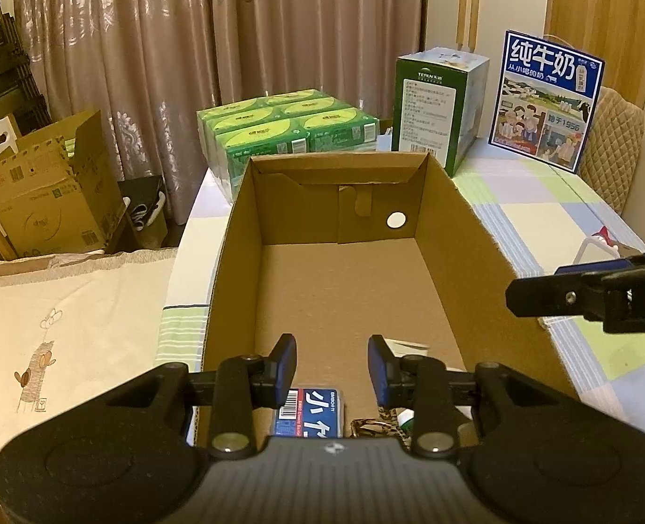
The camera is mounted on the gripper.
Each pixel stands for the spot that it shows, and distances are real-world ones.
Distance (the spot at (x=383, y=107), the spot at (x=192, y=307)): 55.5 in
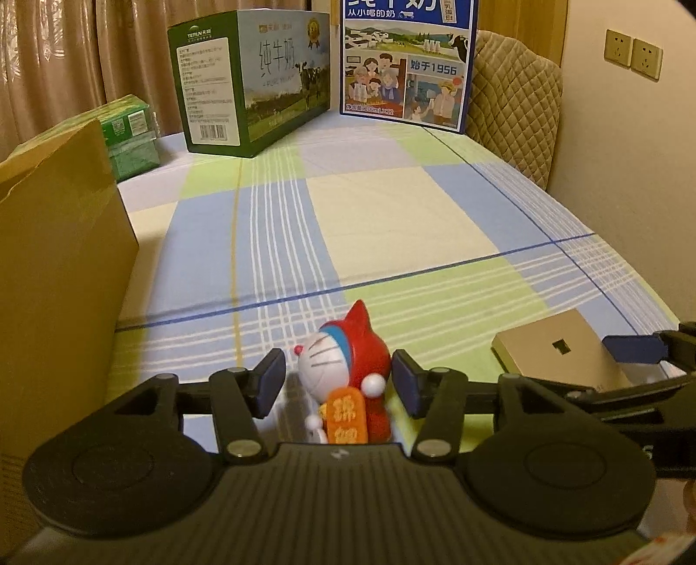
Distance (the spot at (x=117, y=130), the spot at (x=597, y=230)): 41.5 in
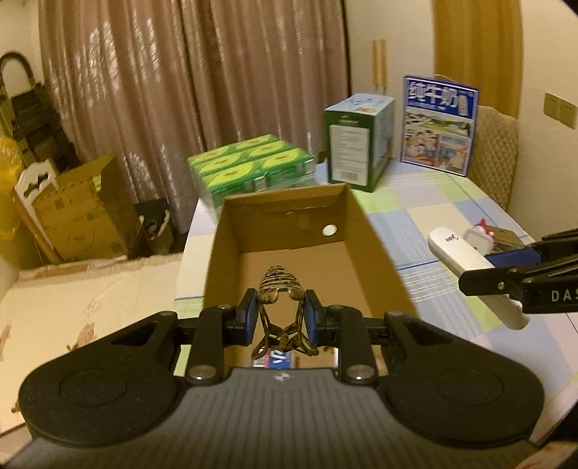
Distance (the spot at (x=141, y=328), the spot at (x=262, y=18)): 62.0 in
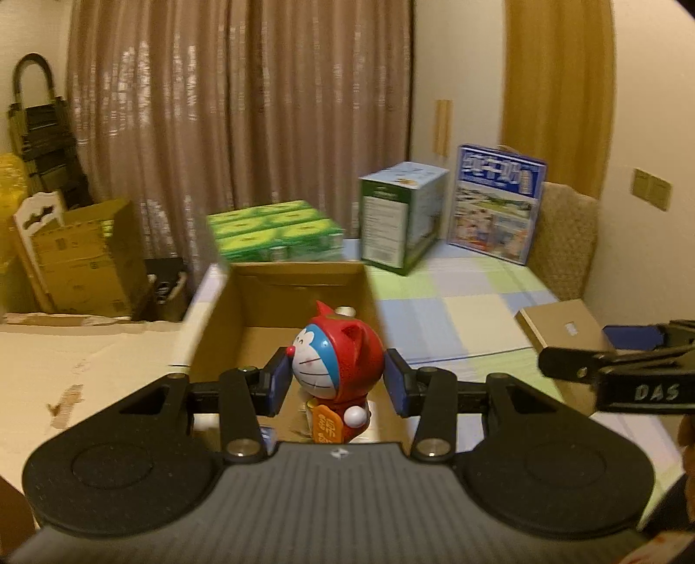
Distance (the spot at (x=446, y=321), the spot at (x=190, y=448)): 23.1 in
